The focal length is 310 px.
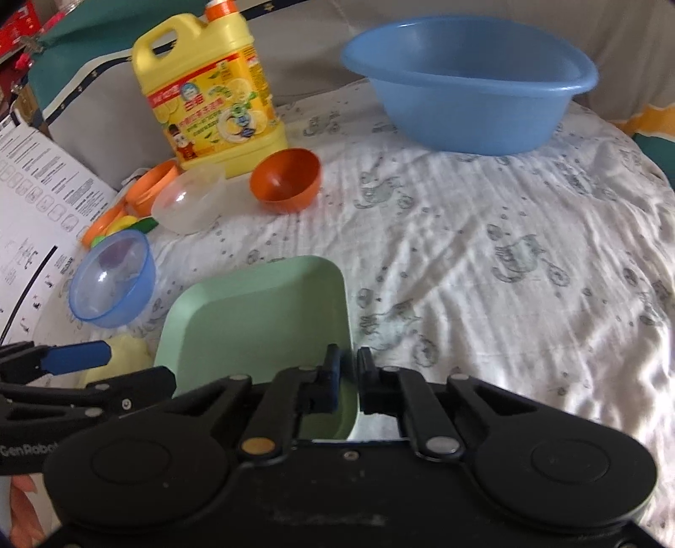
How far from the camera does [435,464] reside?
2.00 inches

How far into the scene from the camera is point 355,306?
0.191 metres

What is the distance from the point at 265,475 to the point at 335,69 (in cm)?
46.6

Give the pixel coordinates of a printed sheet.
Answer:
[37, 190]

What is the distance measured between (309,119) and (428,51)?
0.188m

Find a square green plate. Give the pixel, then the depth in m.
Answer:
[257, 321], 0.184 m

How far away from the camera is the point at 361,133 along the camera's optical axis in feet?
1.076

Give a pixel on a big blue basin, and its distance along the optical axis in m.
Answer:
(468,84), 0.176 m

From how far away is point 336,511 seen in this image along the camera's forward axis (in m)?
0.040

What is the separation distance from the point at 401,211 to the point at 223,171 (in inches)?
7.35

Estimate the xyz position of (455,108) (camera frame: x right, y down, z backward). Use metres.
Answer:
(0.084, -0.135, -0.214)

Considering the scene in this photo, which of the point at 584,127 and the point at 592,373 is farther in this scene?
the point at 584,127

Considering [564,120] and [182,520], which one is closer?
[182,520]

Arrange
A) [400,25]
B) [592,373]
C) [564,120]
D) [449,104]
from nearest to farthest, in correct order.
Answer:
1. [592,373]
2. [449,104]
3. [564,120]
4. [400,25]

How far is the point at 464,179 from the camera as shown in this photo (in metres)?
0.244

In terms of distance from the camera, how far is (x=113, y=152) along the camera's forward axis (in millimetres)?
478

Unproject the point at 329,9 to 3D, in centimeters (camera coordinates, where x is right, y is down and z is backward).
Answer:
(-2.9, -38.0, -32.1)

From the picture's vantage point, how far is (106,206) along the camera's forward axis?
51.8 cm

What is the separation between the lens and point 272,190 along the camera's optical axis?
274 millimetres
